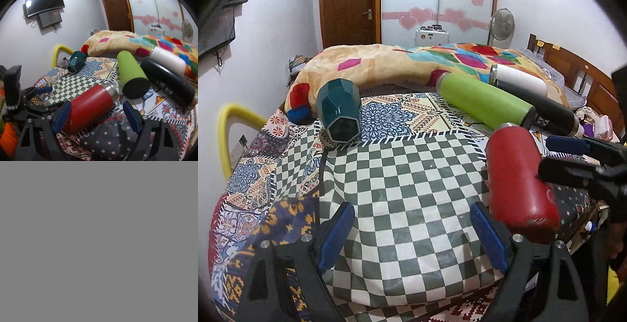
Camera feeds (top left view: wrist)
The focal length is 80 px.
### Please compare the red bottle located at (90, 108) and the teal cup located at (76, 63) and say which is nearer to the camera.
The red bottle

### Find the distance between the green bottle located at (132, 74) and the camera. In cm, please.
Approximately 14.3cm

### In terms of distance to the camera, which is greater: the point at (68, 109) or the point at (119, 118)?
The point at (119, 118)

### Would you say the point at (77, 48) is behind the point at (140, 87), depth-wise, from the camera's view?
Yes

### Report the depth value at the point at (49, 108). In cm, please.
Approximately 13.0cm

